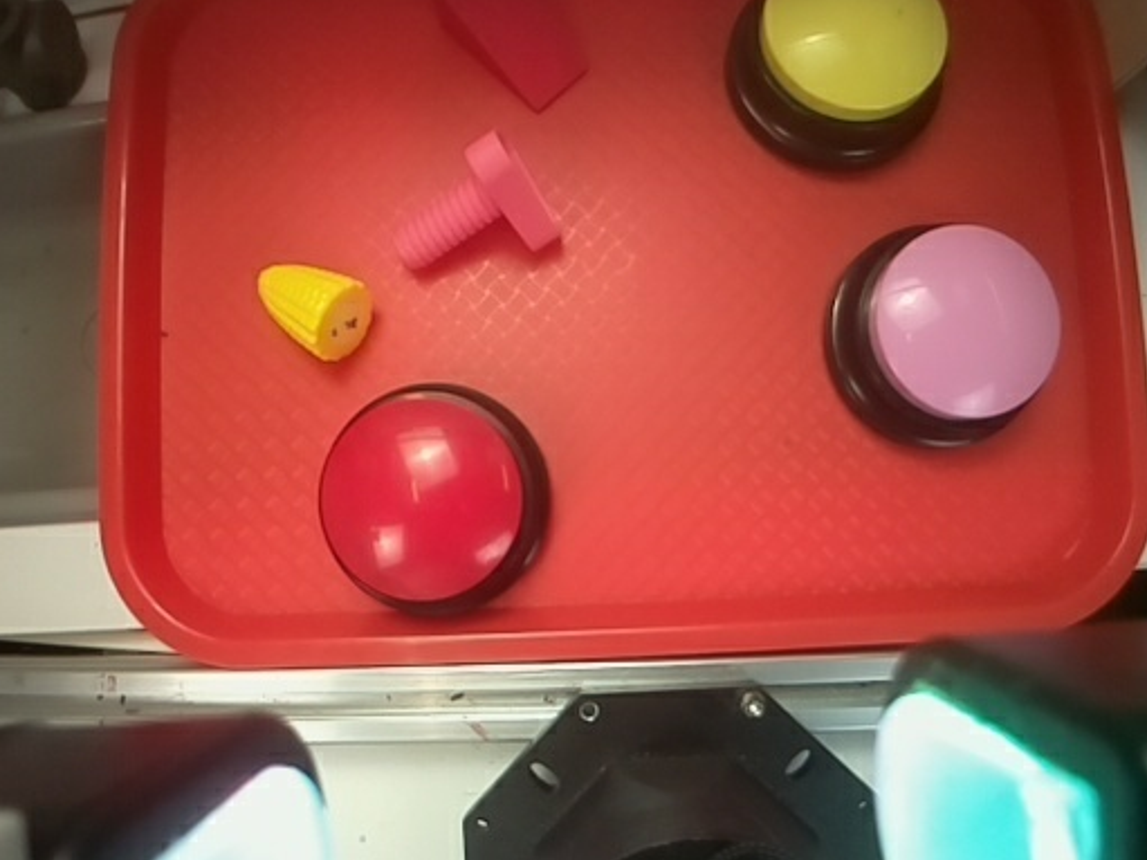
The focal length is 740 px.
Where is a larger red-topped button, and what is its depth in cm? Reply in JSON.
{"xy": [427, 499], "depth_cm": 25.6}
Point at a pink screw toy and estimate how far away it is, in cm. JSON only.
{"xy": [479, 200], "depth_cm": 26.9}
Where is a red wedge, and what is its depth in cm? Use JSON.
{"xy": [508, 21], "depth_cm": 28.3}
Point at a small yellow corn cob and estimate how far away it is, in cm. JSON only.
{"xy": [315, 310], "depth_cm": 26.1}
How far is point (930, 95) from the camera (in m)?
0.275
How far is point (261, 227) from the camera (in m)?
0.291
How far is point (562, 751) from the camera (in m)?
0.261
